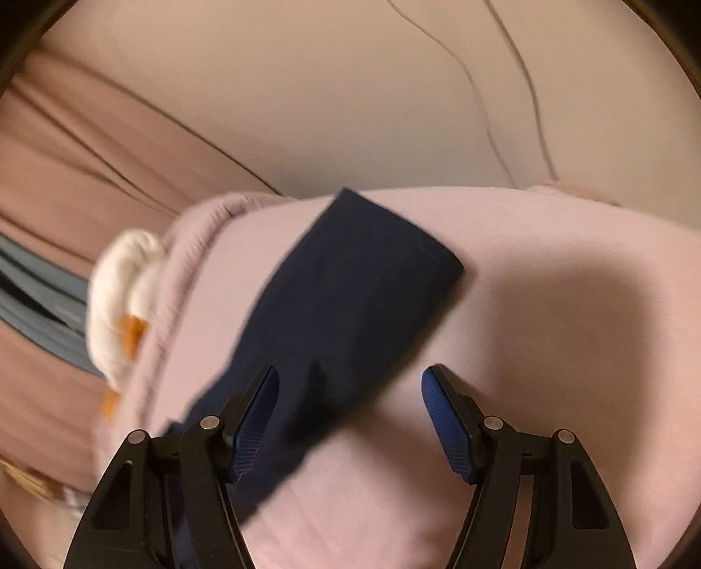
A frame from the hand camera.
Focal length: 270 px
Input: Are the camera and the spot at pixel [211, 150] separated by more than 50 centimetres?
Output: Yes
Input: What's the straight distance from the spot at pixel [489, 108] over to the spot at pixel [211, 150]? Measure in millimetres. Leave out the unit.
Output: 1220
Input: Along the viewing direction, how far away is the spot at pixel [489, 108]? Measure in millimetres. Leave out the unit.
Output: 321
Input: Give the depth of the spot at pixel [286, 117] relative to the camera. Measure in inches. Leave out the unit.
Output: 24.5
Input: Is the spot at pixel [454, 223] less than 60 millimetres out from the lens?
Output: No
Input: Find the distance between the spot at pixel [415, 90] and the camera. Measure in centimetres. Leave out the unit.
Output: 37.1
